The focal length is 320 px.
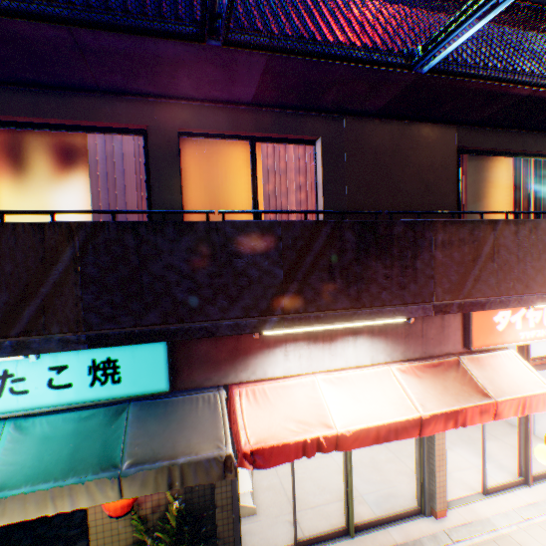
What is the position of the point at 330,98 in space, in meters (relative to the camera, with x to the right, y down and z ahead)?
(0.83, -2.53, 4.63)

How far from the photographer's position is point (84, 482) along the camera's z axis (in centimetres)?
336

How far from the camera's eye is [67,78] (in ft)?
12.8

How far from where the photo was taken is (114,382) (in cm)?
406

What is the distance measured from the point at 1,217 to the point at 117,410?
8.43ft

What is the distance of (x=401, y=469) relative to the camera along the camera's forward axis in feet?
24.2

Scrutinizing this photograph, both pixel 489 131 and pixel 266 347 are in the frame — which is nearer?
pixel 266 347

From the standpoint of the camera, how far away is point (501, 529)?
5.65 metres

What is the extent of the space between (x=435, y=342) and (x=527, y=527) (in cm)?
387

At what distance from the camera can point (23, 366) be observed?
12.5 ft

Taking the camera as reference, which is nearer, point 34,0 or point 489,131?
point 34,0

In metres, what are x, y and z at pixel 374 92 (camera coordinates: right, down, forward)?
(1.43, -2.55, 4.52)

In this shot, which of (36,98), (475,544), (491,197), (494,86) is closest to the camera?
(36,98)

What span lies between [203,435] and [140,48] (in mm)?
4485

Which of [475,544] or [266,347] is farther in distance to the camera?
[475,544]

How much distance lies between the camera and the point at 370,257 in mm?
3823

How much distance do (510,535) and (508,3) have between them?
7791 millimetres

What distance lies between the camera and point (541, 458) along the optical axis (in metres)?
4.52

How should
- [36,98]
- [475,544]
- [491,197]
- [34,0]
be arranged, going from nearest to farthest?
[34,0], [36,98], [475,544], [491,197]

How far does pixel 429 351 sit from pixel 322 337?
6.57 feet

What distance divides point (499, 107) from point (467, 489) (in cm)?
741

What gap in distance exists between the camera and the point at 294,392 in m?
4.60

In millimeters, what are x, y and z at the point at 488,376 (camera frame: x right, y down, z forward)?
(3583, 1712, 5259)
